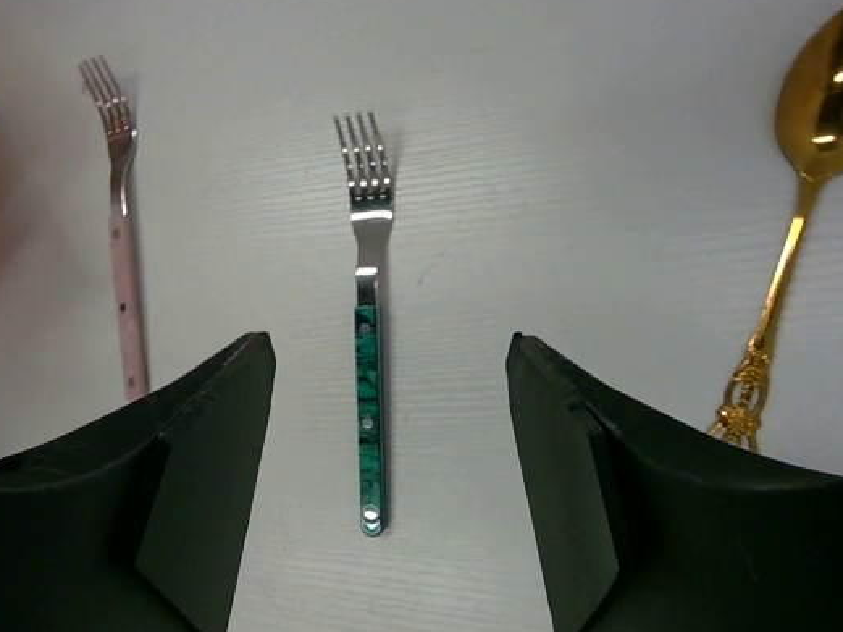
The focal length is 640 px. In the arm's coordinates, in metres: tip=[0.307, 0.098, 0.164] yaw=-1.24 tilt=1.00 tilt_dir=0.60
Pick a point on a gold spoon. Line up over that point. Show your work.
Gold spoon: pixel (829, 149)
Going straight down, the gripper lands at: (525, 333)
Error right in the picture ~ 0.123 m
Error up in the picture ~ 0.071 m
Picture right, in the arm's axes = (cos(yaw), sin(yaw)) = (cos(-1.24), sin(-1.24)) = (0.325, -0.946)
Picture up, in the arm's axes = (-sin(yaw), cos(yaw)) = (0.946, 0.325)
Move = error right * picture right + error up * picture up = 0.123 * (0.325, -0.946) + 0.071 * (0.946, 0.325) = (0.107, -0.093) m
Target = tip + move = (0.307, 0.098) + (0.107, -0.093) = (0.414, 0.005) m
Length of the move = sqrt(0.107**2 + (-0.093)**2) = 0.142 m
Lined up already (within 0.02 m)? 0.142 >= 0.02, so no
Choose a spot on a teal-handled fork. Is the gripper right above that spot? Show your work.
Teal-handled fork: pixel (367, 359)
Going straight down, the gripper lands at: (525, 333)
Error right in the picture ~ -0.076 m
Error up in the picture ~ -0.013 m
Picture right, in the arm's axes = (cos(yaw), sin(yaw)) = (cos(-1.24), sin(-1.24)) = (0.325, -0.946)
Picture up, in the arm's axes = (-sin(yaw), cos(yaw)) = (0.946, 0.325)
Move = error right * picture right + error up * picture up = -0.076 * (0.325, -0.946) + (-0.013) * (0.946, 0.325) = (-0.037, 0.068) m
Target = tip + move = (0.307, 0.098) + (-0.037, 0.068) = (0.270, 0.166) m
Length of the move = sqrt((-0.037)**2 + 0.068**2) = 0.077 m
Lined up (within 0.02 m)? 0.077 >= 0.02, so no
